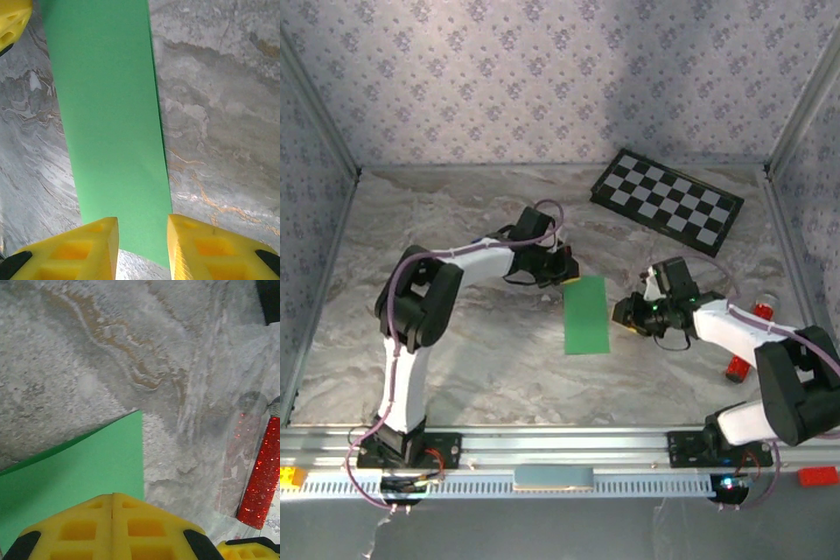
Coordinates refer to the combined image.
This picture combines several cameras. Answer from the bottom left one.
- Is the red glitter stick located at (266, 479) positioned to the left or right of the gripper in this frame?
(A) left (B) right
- (B)
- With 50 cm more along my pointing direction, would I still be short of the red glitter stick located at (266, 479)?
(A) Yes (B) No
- (B)
